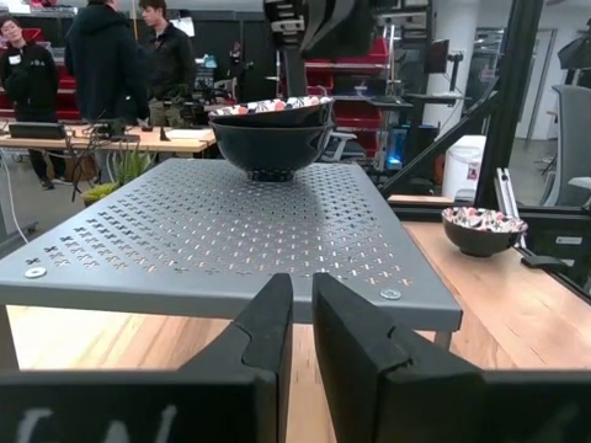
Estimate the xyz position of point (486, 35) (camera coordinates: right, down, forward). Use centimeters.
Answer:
(190.1, -186.1, 410.2)

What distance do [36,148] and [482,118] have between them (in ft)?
6.934

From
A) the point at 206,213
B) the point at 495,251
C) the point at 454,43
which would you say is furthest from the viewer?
the point at 454,43

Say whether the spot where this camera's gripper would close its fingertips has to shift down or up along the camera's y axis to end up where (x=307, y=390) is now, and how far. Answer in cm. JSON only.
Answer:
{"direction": "down", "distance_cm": 12.7}

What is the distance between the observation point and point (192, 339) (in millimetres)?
399

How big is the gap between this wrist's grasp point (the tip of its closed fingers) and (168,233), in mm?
157

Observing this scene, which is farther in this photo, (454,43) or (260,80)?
(260,80)

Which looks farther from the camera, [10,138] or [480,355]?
[10,138]

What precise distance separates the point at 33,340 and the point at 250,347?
0.412m

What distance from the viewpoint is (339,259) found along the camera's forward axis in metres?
0.221

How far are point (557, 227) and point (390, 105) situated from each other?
3.565m

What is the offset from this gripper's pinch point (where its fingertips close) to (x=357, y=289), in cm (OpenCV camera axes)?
(2.6, 1.2, 8.0)

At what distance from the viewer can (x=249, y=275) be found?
198 mm

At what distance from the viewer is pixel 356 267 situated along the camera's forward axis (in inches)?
8.32

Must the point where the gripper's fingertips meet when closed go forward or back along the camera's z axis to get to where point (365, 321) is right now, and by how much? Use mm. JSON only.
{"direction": "back", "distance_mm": 33}

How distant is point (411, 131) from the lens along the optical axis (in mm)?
4339

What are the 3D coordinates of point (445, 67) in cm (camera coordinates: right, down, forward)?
(145.3, -151.0, 400.1)

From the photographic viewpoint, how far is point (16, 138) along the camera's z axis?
2.032 metres

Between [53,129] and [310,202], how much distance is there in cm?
219.3

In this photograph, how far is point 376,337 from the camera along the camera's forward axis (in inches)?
2.78

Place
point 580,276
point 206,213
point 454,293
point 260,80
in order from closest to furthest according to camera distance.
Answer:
point 206,213
point 454,293
point 580,276
point 260,80

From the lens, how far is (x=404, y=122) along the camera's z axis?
4603 mm

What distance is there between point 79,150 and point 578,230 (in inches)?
81.16

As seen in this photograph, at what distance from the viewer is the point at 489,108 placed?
28.13 inches

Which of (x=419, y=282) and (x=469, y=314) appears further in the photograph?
(x=469, y=314)

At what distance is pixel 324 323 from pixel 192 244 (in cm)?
15.4

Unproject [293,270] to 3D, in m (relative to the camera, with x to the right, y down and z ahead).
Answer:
(-0.001, 0.025, 0.204)
